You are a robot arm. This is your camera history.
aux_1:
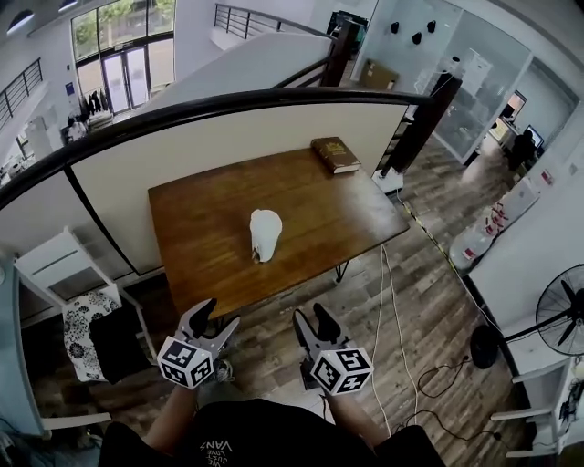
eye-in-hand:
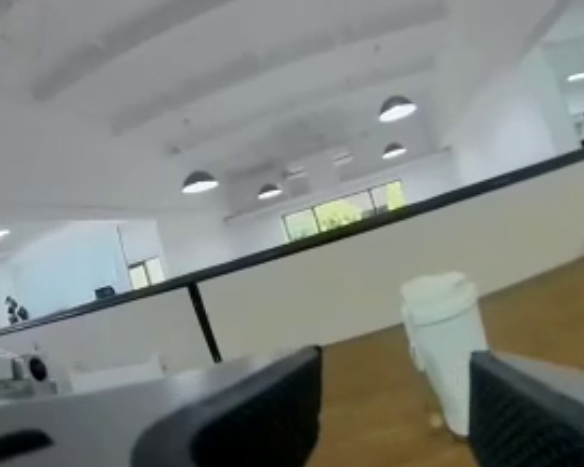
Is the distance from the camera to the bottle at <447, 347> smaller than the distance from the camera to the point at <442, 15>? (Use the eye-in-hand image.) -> yep
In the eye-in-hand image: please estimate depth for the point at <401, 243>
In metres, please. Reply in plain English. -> Approximately 0.79 m.
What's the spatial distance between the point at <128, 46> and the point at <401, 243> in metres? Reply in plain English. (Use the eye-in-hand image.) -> roughly 3.94 m
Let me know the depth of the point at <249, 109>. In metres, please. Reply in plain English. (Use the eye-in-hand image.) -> Its depth is about 5.10 m.
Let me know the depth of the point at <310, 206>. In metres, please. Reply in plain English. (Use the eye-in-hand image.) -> Estimated at 5.94 m.
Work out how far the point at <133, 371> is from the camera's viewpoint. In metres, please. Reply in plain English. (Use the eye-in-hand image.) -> The camera is 0.83 m from the point at <133, 371>.
